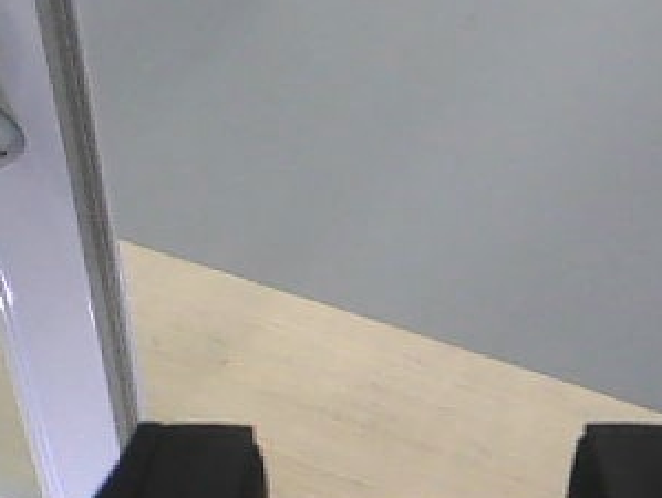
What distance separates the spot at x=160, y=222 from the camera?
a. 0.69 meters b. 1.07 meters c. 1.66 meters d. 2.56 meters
c.
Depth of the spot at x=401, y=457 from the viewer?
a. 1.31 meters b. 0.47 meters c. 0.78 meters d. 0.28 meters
a.
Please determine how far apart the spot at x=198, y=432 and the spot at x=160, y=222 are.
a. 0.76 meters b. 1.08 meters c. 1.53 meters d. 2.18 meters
c.
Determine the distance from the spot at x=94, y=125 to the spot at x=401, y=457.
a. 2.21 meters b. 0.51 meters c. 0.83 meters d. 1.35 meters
c.
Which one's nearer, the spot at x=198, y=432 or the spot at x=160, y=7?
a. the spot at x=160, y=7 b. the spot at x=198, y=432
b.
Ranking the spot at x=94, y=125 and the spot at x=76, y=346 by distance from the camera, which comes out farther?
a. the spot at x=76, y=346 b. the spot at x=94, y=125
a.
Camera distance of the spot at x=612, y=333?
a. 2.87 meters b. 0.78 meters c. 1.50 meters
c.
